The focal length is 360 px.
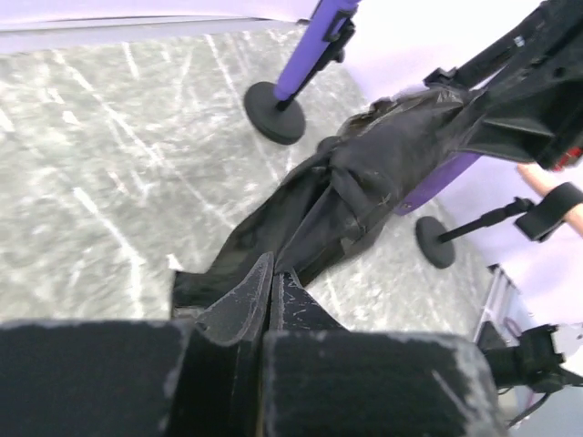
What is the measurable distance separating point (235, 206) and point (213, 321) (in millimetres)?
397

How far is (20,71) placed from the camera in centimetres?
37.7

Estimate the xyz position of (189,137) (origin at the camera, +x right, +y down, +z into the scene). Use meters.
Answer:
(-0.133, -0.111, 0.473)

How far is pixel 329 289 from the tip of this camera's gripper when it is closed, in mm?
369

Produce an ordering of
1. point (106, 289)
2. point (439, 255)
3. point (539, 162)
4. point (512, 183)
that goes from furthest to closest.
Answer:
point (512, 183) > point (439, 255) > point (106, 289) > point (539, 162)

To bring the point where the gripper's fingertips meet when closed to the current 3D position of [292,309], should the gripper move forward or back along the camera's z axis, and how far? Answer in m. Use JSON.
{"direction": "back", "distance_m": 0.060}

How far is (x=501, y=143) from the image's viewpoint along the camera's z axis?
0.247 meters

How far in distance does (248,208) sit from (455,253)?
46.7cm

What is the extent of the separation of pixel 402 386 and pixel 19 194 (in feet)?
1.315

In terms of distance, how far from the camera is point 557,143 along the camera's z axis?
23.3 centimetres

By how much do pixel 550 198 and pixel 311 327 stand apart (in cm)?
61.1

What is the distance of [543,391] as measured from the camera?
53.9 centimetres

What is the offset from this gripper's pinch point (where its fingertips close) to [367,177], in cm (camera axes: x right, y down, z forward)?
(4.1, -3.7, 1.5)

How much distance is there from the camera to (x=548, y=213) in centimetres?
54.2

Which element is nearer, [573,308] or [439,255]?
[439,255]

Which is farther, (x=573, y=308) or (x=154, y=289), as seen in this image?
(x=573, y=308)

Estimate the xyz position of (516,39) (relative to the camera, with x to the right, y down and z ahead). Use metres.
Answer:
(0.291, -0.233, 0.453)

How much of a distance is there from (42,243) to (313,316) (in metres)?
0.336

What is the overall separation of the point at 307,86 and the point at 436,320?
1.617ft

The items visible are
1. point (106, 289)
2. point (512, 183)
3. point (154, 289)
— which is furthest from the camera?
point (512, 183)

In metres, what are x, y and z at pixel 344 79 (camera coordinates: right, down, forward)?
(0.120, -0.311, 0.784)

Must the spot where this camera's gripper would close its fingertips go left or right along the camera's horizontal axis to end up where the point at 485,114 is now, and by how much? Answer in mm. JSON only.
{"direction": "right", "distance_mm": 131}

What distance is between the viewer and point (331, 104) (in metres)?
0.709

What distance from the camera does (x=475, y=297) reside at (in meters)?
0.729

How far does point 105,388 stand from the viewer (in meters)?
0.031

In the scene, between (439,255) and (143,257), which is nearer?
(143,257)

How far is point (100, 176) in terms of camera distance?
382 mm
